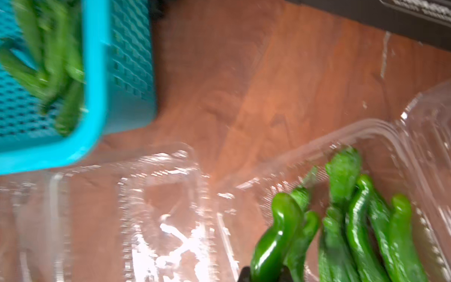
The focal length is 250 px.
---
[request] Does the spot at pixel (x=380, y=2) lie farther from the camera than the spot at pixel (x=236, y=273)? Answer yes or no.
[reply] no
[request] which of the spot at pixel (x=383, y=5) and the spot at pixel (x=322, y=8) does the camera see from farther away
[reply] spot at pixel (x=322, y=8)
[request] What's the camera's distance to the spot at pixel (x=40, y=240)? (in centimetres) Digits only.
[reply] 30.9
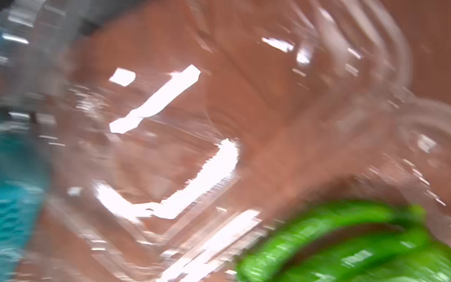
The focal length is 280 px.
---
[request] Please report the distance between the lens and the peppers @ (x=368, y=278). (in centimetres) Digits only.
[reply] 14.1
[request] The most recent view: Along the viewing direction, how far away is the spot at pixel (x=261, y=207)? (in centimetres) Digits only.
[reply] 18.4
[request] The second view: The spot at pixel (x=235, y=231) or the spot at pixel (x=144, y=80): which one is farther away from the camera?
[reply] spot at pixel (x=144, y=80)
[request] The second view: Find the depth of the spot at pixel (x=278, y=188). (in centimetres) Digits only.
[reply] 17.9
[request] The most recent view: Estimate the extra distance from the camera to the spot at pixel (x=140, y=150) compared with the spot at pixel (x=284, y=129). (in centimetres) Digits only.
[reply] 5.1
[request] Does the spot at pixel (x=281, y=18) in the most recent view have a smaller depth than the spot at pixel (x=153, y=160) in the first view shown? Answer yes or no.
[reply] yes
